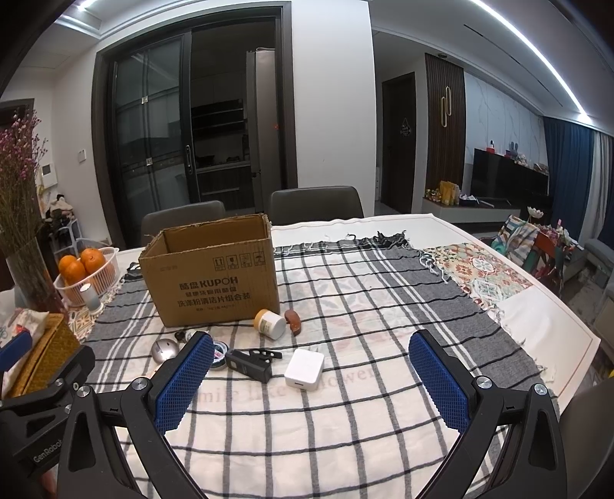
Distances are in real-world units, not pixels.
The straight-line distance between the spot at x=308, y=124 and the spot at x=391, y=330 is 1.5 m.
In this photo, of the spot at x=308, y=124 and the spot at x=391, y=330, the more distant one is the spot at x=308, y=124.
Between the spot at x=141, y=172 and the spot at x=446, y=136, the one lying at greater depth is the spot at x=446, y=136.
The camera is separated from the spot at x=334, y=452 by 0.2 m.
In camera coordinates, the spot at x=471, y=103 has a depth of 2.0 m.
